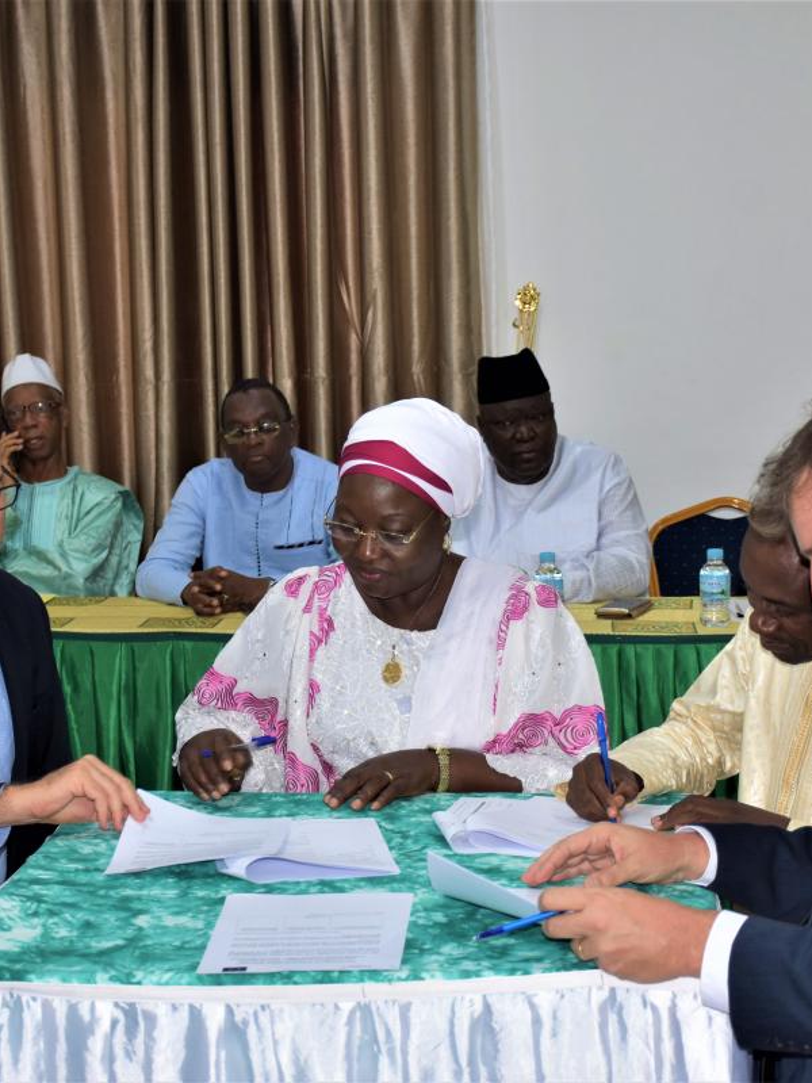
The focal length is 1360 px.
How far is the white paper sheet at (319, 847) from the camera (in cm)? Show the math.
Endpoints: (217, 864), (393, 856)
Actual size ≈ 26.1 cm
Size in pixels = √((393 - 217)² + (864 - 856)²) = 176 px
Distance from the camera = focal length · actual size / size in pixels = 1360 · 26.1 / 176 = 201.7 cm
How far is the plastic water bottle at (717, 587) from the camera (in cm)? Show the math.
Endpoints: (714, 547), (716, 628)
Actual size ≈ 26.6 cm
Size in pixels = √((716 - 714)² + (628 - 547)²) = 81 px
Distance from the camera = focal length · actual size / size in pixels = 1360 · 26.6 / 81 = 446.6 cm
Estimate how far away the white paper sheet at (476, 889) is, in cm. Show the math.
Endpoints: (427, 869), (540, 911)
Actual size ≈ 15.9 cm
Size in pixels = √((540 - 427)² + (911 - 869)²) = 121 px
Distance from the camera = focal length · actual size / size in pixels = 1360 · 15.9 / 121 = 178.7 cm
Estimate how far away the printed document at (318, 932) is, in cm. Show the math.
Endpoints: (210, 933), (408, 932)
Actual size ≈ 25.3 cm
Size in pixels = √((408 - 210)² + (933 - 932)²) = 198 px
Distance from the camera = focal length · actual size / size in pixels = 1360 · 25.3 / 198 = 173.8 cm
